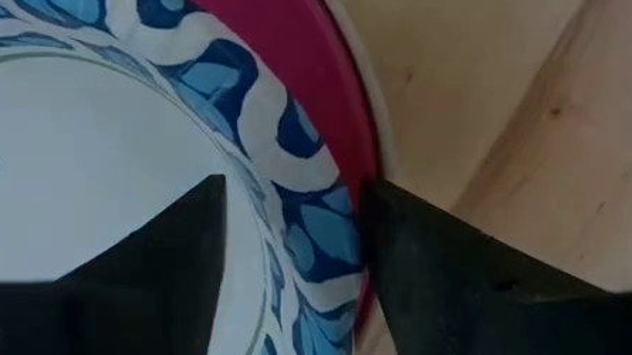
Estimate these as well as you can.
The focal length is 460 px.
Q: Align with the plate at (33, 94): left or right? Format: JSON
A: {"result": "left"}
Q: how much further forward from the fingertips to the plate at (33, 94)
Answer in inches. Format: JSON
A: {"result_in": 1.3}
